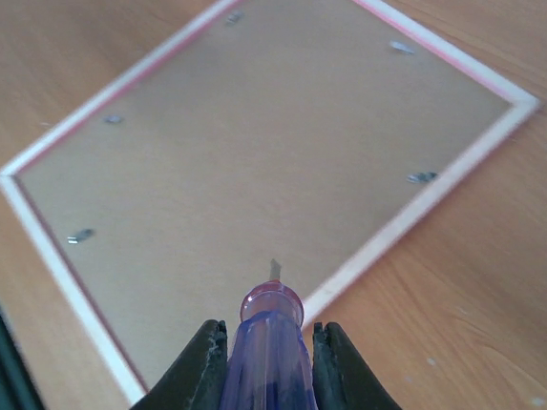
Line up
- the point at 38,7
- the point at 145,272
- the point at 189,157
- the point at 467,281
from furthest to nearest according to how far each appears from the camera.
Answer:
1. the point at 38,7
2. the point at 189,157
3. the point at 145,272
4. the point at 467,281

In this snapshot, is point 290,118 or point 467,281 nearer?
point 467,281

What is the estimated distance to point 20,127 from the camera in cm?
43.5

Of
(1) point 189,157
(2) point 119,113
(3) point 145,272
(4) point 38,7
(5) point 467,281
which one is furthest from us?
(4) point 38,7

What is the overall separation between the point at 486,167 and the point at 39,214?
0.44 metres

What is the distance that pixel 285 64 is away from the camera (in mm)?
402

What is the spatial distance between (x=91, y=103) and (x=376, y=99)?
31.3cm

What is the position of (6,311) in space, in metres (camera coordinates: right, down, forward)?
(-0.261, 0.104, 0.354)

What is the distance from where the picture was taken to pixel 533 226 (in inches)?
12.45

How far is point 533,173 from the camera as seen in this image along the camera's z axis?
0.33 metres

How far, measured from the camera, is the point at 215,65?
415 millimetres

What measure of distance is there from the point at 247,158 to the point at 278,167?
32 mm

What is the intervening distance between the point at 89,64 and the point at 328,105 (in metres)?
0.30

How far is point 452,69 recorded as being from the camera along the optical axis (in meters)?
0.38

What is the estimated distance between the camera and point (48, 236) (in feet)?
1.21

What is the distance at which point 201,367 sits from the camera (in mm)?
68

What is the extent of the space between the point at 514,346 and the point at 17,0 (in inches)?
28.23

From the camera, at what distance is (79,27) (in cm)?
48.2

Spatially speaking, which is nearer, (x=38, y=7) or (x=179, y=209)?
(x=179, y=209)

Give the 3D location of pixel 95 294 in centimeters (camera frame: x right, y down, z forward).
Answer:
(-16.5, 8.3, 34.0)

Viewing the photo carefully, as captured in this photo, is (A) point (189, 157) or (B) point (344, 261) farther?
(A) point (189, 157)

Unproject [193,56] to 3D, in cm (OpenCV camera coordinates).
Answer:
(-9.2, -16.9, 42.5)

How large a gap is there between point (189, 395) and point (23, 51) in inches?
22.65
